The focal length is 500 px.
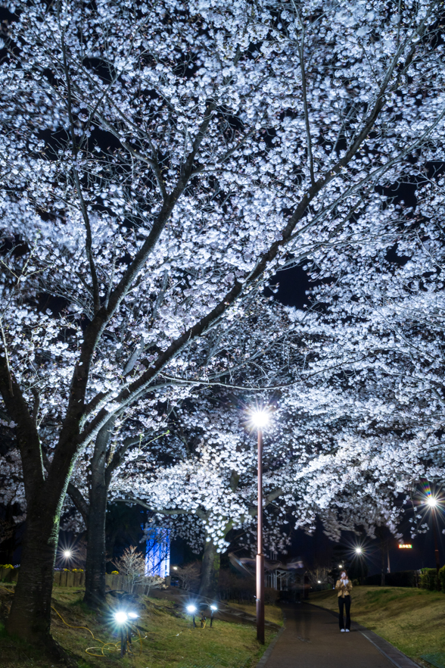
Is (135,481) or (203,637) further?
(135,481)

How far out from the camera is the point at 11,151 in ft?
36.3

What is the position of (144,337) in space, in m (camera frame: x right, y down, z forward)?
(-1.86, 0.09, 12.03)

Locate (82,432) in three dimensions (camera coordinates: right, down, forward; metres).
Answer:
(-2.35, 1.65, 8.32)

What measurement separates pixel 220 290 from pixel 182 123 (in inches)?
200

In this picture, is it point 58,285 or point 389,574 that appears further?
point 389,574

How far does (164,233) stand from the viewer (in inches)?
480

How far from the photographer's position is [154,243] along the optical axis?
854 cm

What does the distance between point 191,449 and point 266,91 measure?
64.5ft

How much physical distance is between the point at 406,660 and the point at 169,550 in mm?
31520

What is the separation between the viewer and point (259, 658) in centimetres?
1160

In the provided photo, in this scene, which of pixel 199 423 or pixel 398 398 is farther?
pixel 199 423

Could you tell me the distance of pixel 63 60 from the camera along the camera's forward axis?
8.67 metres

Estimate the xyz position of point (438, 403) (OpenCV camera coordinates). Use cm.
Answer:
(714, 230, 1664)

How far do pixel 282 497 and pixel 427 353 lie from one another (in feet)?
38.5

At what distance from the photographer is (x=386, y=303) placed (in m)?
14.9

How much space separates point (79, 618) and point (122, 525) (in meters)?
21.8

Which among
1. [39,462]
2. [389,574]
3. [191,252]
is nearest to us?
[39,462]

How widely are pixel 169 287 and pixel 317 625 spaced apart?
16.4m

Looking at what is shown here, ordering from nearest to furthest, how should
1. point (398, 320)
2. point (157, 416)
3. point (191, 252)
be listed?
point (191, 252) < point (398, 320) < point (157, 416)

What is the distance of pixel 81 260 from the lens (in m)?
13.3

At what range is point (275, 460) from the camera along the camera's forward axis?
24558 millimetres

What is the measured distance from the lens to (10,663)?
6413mm
